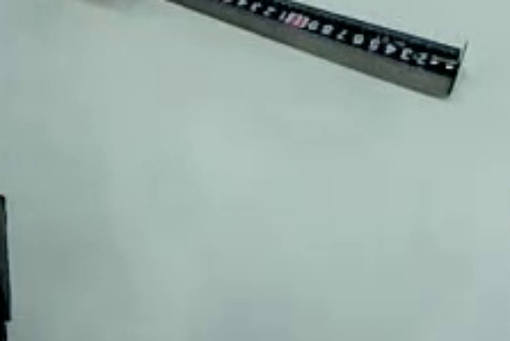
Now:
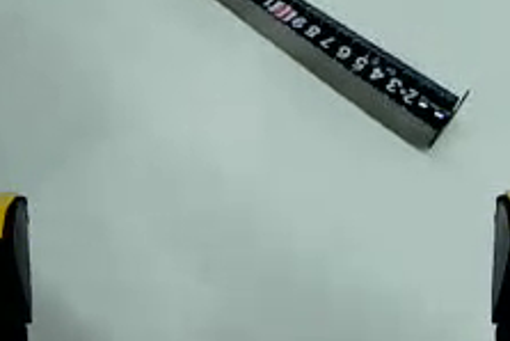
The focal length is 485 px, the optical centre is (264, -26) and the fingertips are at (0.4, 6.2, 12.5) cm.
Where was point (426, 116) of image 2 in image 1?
[440, 70]
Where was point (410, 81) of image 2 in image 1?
[418, 47]
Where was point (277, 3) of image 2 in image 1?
[290, 15]
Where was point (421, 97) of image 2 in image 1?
[431, 56]
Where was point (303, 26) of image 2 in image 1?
[317, 27]
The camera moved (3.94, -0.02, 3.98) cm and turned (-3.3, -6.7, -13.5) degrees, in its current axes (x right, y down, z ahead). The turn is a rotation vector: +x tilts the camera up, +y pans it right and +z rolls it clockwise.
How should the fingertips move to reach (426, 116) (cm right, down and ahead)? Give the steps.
In image 1: (440, 70)
Lens distortion: large, but it mostly cancels out here
Corrected for the turn = (440, 70) rotated by (3.3, 6.7, 13.5) degrees = (479, 92)
Shift in x = 479 - 426 = 53 px
Pixels from centre = 479 - 264 = 215 px
Depth = (focal length × move right - pixels from centre × move ahead) / shift = (485 × 3.94 - 215 × 3.98) / 53 = (1910.9 - 855.7) / 53 = 1055.2 / 53 = 19.9 cm
Right of the camera ≈ 7.1 cm
Down from the camera ≈ 6.2 cm
Offset = (right, down, depth) - fingertips = (7.1, 6.2, 19.9) - (0.4, 6.2, 12.5) = (6.7, 0.0, 7.4) cm
Would the fingertips close on that exact spot? no
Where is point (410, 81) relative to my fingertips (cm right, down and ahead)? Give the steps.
In image 1: (418, 47)
Lens distortion: small
Corrected for the turn = (418, 47) rotated by (3.3, 6.7, 13.5) degrees = (462, 63)
Shift in x = 462 - 410 = 52 px
Pixels from centre = 462 - 264 = 198 px
Depth = (focal length × move right - pixels from centre × move ahead) / shift = (485 × 3.94 - 198 × 3.98) / 52 = (1910.9 - 788.04) / 52 = 1122.86 / 52 = 21.6 cm
Right of the camera ≈ 6.8 cm
Down from the camera ≈ 5.0 cm
Offset = (right, down, depth) - fingertips = (6.8, 5.0, 21.6) - (0.4, 6.2, 12.5) = (6.4, -1.2, 9.1) cm
Would the fingertips close on that exact spot? no
